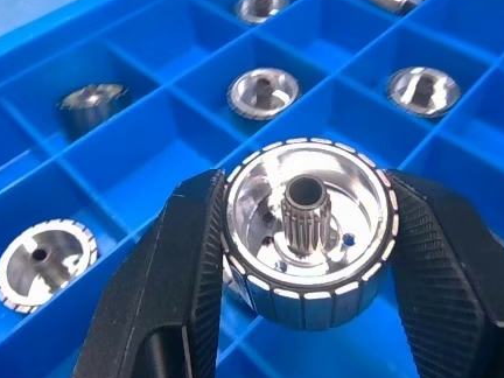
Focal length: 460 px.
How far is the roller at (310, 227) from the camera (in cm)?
9.1
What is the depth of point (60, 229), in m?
0.172
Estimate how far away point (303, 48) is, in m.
0.276
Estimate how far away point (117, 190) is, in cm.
21.3
